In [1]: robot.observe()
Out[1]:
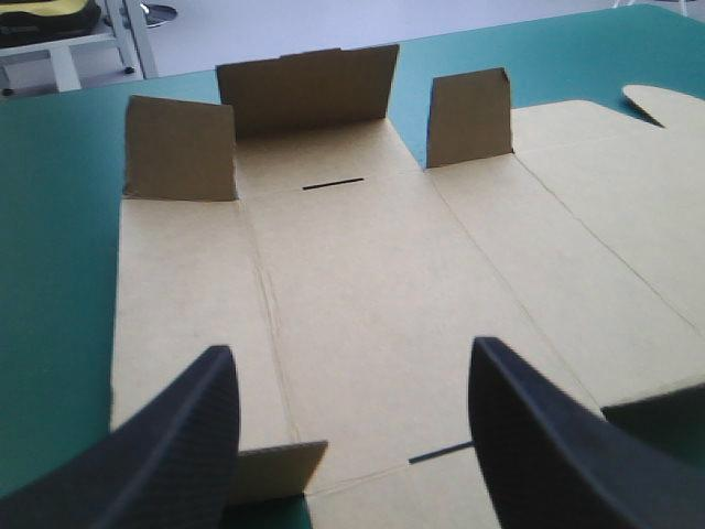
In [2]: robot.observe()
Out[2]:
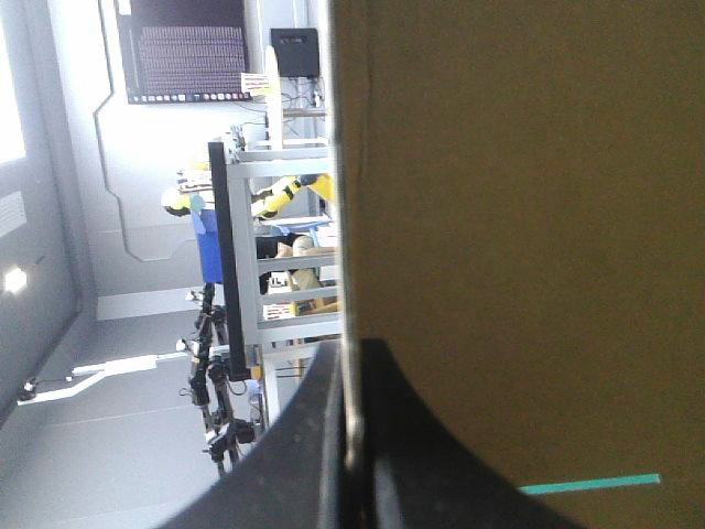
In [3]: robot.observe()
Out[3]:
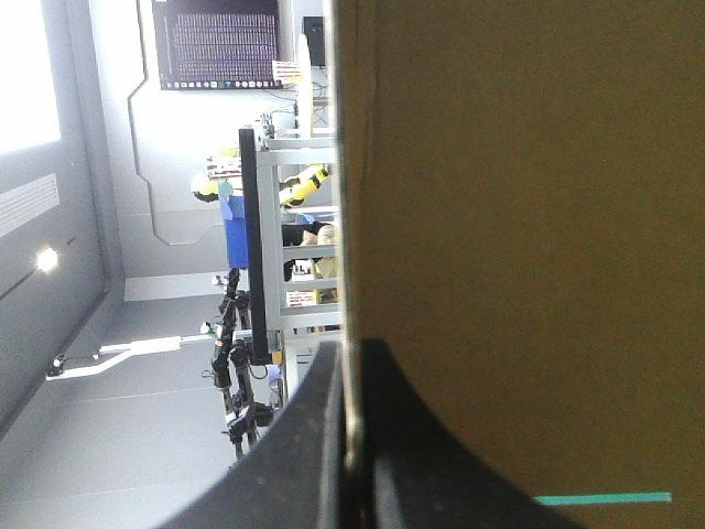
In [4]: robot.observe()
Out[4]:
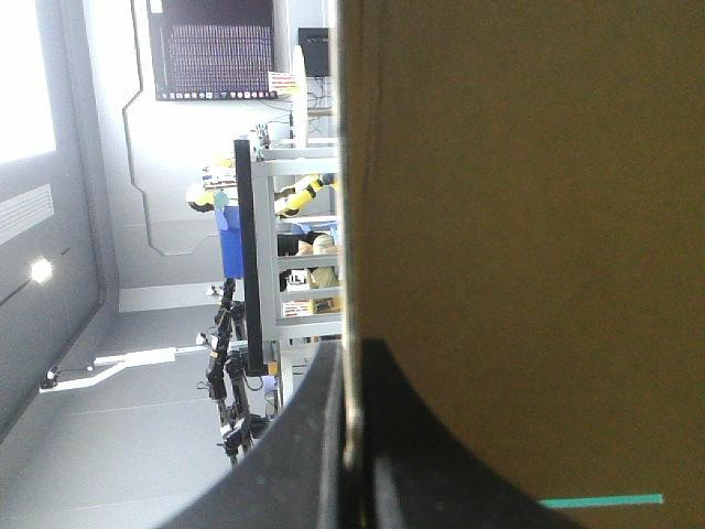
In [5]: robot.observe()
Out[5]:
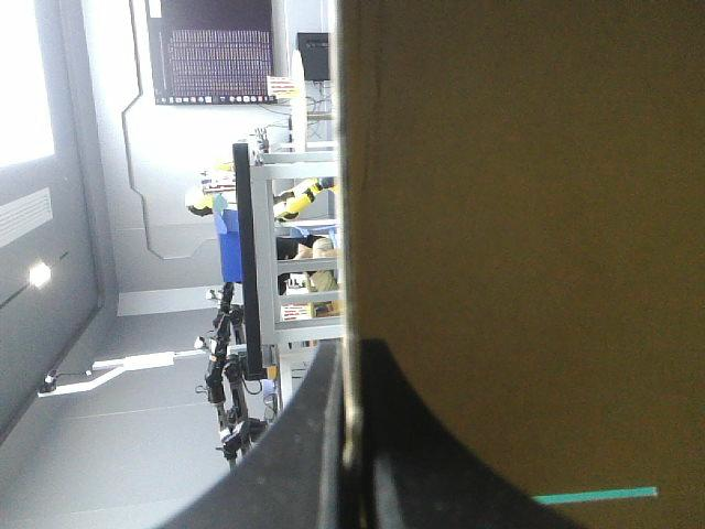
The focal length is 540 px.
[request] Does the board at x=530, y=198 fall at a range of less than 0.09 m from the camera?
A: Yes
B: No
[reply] B: No
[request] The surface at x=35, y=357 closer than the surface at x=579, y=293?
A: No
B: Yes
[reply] A: No
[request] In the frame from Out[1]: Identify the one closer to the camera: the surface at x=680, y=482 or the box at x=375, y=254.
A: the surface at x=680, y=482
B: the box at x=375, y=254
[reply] A: the surface at x=680, y=482
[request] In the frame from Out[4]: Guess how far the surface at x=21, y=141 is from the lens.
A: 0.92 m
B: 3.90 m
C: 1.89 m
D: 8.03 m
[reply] B: 3.90 m
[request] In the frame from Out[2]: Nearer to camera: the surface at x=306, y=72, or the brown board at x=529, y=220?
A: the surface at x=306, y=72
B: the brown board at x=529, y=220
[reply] B: the brown board at x=529, y=220
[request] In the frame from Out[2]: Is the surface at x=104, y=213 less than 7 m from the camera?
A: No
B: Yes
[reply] B: Yes
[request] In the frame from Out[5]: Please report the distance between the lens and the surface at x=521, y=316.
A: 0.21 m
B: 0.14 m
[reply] B: 0.14 m
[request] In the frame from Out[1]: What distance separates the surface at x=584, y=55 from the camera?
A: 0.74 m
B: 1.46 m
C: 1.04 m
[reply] A: 0.74 m
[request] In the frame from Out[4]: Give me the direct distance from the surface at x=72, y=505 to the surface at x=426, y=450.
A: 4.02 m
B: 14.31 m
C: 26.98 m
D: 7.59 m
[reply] A: 4.02 m
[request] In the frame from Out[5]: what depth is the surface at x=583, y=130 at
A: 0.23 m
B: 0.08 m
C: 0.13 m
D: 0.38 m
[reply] C: 0.13 m
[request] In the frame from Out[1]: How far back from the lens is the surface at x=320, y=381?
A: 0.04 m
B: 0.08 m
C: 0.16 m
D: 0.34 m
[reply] D: 0.34 m
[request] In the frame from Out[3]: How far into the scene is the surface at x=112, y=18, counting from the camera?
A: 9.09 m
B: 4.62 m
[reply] B: 4.62 m
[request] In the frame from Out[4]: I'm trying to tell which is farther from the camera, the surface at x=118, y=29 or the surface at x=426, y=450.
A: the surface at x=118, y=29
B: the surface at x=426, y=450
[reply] A: the surface at x=118, y=29
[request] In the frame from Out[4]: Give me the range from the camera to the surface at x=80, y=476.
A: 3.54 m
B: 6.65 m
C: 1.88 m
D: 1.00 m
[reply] A: 3.54 m
